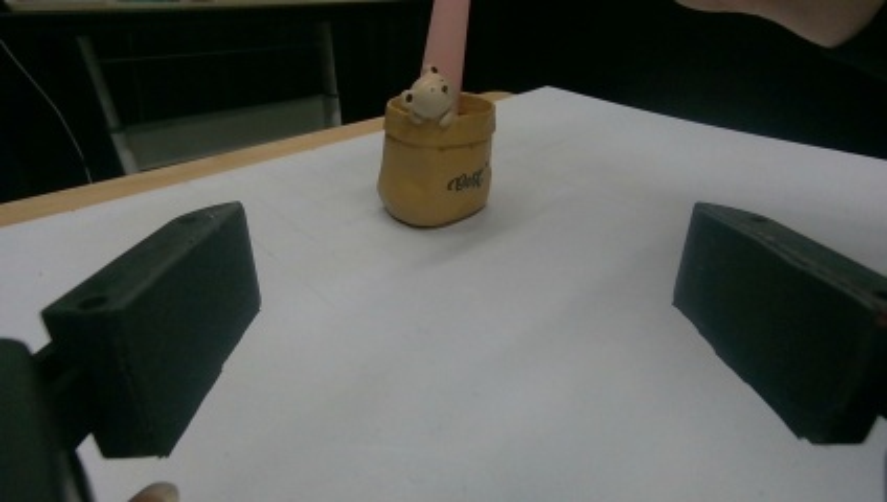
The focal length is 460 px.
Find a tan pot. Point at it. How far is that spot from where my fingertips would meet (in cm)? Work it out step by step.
Where the fingertips would meet: pixel (464, 232), depth ~ 10.8 cm
Tan pot: pixel (436, 174), depth ~ 30.1 cm
Ahead = object depth - fingertip depth = 30.1 - 10.8 = 19.3 cm
Right of the fingertips ~ -1.0 cm
Down from the fingertips ~ -4.7 cm
Distance = sqrt(ahead**2 + right**2 + down**2) = sqrt(19.3**2 + (-1.0)**2 + (-4.7)**2) = 19.9 cm
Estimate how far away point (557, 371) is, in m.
0.215
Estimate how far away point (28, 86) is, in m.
1.250
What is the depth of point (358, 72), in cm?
190.8
